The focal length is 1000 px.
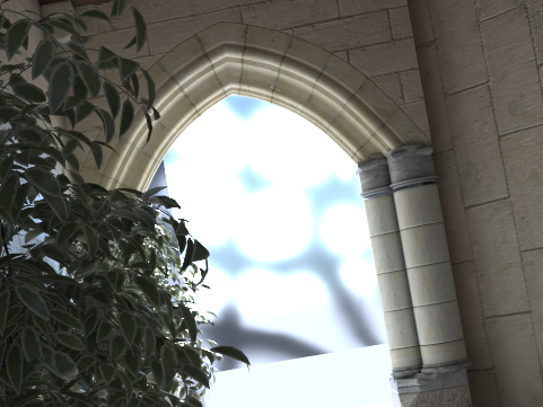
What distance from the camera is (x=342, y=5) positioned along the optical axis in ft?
20.0

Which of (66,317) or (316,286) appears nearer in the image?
(66,317)

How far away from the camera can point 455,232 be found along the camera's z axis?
615 cm

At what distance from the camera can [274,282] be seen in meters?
7.77

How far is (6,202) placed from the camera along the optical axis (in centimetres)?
138

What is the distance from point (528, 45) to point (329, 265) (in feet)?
8.52

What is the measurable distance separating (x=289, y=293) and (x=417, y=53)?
7.49 ft

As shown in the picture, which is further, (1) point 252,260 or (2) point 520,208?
(1) point 252,260

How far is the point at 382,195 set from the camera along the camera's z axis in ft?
20.0

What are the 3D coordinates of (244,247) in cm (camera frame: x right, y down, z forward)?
(-21, 34, 780)

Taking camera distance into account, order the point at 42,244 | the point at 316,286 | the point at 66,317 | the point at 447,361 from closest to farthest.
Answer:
1. the point at 66,317
2. the point at 42,244
3. the point at 447,361
4. the point at 316,286

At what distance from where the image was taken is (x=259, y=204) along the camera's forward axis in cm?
784

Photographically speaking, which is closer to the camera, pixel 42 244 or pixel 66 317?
pixel 66 317

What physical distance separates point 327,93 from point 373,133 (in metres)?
0.36

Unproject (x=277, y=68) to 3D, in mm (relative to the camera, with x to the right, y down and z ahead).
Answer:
(30, -801, 6120)

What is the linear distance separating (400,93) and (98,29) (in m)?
1.83

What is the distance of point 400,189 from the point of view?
598cm

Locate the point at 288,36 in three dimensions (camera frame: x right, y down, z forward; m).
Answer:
(0.10, -0.98, 6.07)

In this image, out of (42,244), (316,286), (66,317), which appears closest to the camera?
(66,317)

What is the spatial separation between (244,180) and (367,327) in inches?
58.6

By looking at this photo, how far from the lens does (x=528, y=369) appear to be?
582 cm

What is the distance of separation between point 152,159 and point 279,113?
6.47 ft

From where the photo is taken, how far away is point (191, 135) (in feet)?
25.9
